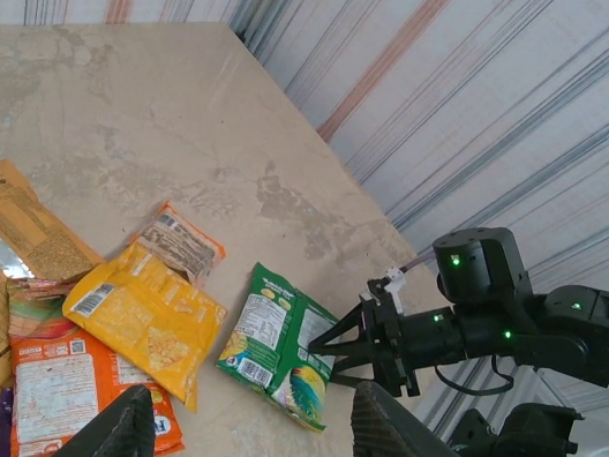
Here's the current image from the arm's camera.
**In the image, which direction should the orange-edged packet at column 70, row 376 be nudged to increase its distance from the teal packet at column 265, row 356, left or right?**
left

**Which side of the teal packet at column 265, row 356 is the inner side, facing the yellow packet at column 160, row 322, in the image, right or left?**
left

